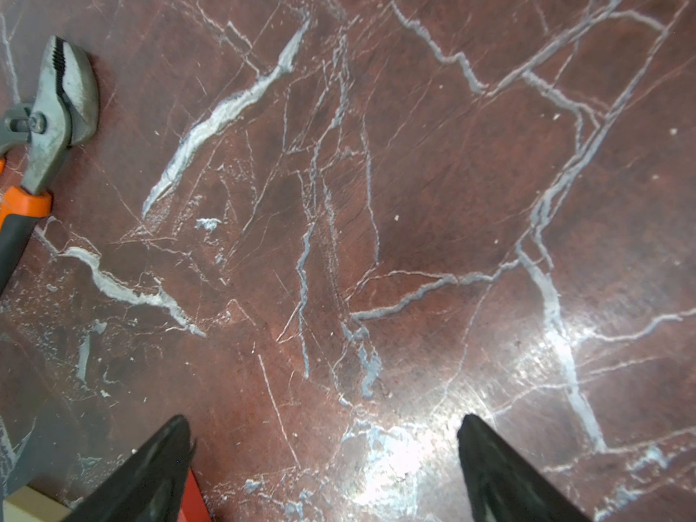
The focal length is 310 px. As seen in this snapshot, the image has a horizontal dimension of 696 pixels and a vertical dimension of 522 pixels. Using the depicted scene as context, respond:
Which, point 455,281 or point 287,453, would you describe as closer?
point 455,281

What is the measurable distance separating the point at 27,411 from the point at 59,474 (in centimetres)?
5.1

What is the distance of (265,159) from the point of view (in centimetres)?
14.8

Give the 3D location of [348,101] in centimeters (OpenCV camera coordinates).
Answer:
(-0.1, -6.7, 13.7)

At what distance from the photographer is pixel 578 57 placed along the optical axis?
11.8 centimetres

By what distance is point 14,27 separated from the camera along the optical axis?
0.568ft

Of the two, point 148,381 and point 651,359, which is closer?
point 651,359

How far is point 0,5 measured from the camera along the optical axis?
0.174 m

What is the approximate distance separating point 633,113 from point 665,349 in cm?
8.1

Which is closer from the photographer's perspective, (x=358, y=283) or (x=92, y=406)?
(x=358, y=283)

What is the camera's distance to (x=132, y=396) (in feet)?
0.614

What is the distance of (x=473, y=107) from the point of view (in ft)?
0.416

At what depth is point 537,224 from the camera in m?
0.128

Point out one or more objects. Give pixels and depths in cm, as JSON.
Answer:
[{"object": "tan block", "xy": [34, 509], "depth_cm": 20.8}]

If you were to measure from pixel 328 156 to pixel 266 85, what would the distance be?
45 mm

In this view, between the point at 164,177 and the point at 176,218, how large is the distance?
22 mm

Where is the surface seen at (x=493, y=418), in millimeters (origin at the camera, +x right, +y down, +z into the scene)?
(62, 63, 140)

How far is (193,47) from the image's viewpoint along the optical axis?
14.9 cm
